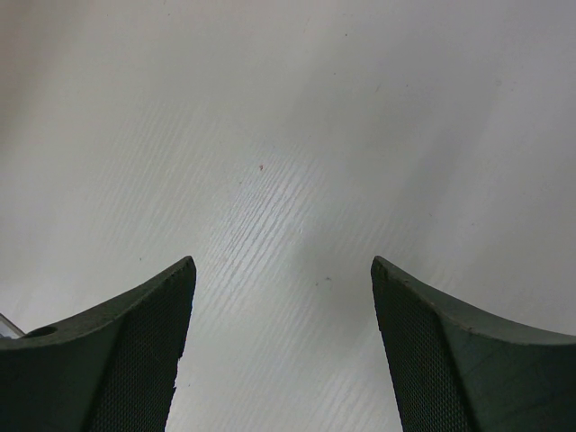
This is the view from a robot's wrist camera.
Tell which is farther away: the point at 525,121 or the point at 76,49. The point at 76,49
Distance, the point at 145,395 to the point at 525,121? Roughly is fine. About 22 cm
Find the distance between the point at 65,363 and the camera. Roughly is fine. About 6 cm
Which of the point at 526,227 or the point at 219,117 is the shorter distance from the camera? The point at 526,227
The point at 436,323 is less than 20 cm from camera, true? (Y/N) Y
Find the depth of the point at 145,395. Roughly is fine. About 10 cm
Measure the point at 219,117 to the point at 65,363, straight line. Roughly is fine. About 20 cm
